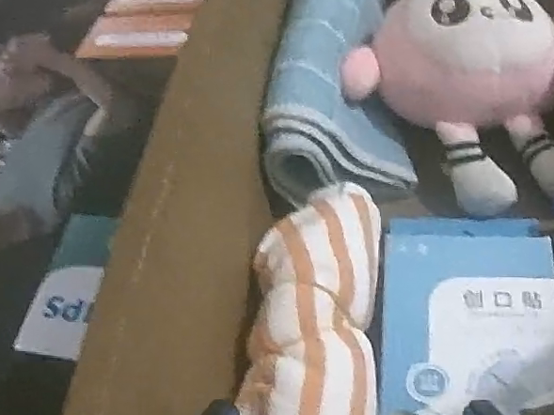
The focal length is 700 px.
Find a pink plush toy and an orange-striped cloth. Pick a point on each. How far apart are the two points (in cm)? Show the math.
Pink plush toy: pixel (485, 53), depth ≈ 31.4 cm
Orange-striped cloth: pixel (316, 326), depth ≈ 25.2 cm
Difference in the image plane ≈ 14.0 cm
Depth difference = 31.4 - 25.2 = 6.2 cm
Straight-line distance = √(difference in the image plane² + depth difference²) = √(14.0² + 6.2²) = 15.3 cm
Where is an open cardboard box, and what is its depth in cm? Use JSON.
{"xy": [194, 63], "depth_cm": 23.8}
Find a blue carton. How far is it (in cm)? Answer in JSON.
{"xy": [471, 316], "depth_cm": 27.1}
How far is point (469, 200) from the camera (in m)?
0.320
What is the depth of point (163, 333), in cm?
19.8
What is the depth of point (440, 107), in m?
0.327
